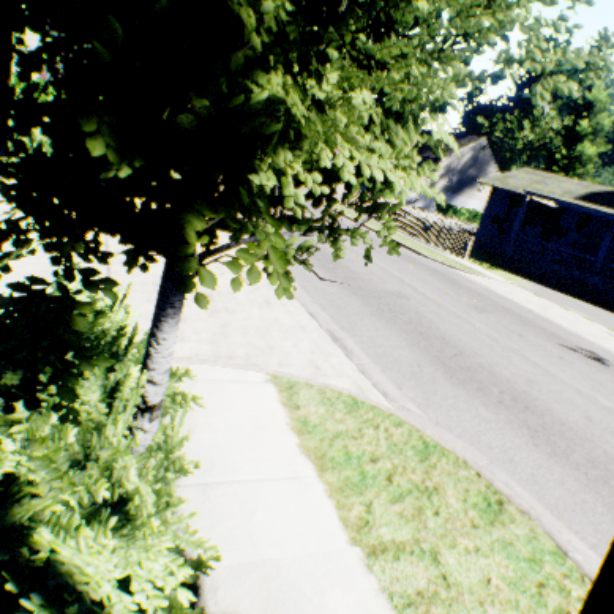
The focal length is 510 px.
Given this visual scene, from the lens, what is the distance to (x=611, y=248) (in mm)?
27601

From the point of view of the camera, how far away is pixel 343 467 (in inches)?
184

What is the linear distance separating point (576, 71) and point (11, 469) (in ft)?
256

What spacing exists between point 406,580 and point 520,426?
3.88m

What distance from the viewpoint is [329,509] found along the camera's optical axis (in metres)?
4.09

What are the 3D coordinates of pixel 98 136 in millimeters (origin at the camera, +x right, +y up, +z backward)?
(-631, 534, -1683)

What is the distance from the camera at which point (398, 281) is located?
14.5 m

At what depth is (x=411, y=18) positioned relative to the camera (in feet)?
5.28

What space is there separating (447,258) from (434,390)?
16.7m

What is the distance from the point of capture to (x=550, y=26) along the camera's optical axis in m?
2.25

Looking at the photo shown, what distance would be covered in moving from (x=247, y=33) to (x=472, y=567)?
12.6ft

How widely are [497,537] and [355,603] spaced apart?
5.26 feet

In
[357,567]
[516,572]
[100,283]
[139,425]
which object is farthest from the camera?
[516,572]

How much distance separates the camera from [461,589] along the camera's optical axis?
11.6 feet

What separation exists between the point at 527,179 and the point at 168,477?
35.8 m

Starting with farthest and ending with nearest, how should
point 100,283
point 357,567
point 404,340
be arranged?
point 404,340, point 357,567, point 100,283

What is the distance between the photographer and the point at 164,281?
303cm

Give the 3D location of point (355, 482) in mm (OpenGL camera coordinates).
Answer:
(464, -1554, -4505)

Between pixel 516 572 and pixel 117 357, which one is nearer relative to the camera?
pixel 117 357

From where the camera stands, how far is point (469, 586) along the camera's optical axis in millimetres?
3579

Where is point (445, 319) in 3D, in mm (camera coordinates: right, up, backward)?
(3327, -298, -11561)
